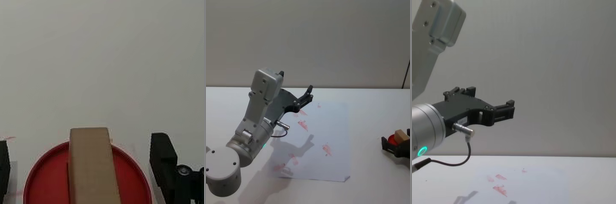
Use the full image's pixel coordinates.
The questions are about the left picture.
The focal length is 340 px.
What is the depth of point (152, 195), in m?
0.178
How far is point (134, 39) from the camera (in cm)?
26.5
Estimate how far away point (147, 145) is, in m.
0.203
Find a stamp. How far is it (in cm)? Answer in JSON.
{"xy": [94, 174], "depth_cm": 15.2}
